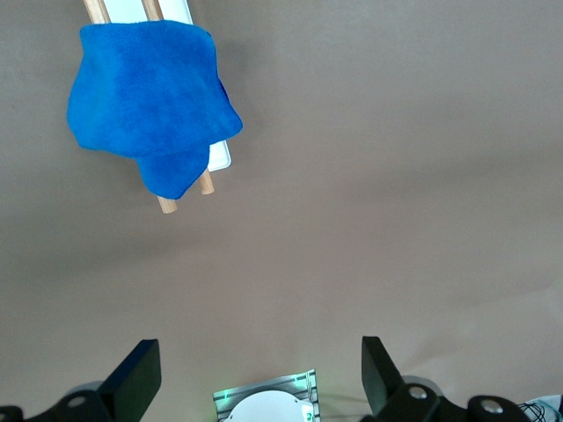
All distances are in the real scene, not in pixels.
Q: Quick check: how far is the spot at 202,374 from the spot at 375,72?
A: 56.8 centimetres.
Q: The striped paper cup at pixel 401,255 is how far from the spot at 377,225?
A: Not in the image.
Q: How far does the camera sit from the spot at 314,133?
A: 48.5 centimetres.
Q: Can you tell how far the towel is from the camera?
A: 30.4 centimetres.
